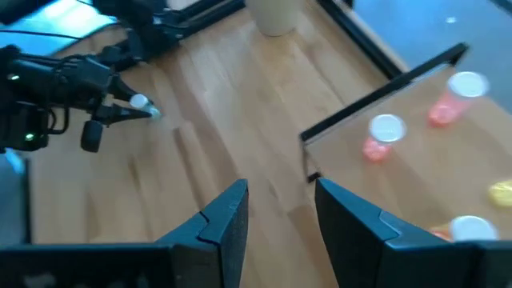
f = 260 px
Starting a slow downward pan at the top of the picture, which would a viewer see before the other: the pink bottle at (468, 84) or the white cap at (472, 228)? The pink bottle
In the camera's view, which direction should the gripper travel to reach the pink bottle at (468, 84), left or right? Right
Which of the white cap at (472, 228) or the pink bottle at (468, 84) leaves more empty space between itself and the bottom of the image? The pink bottle
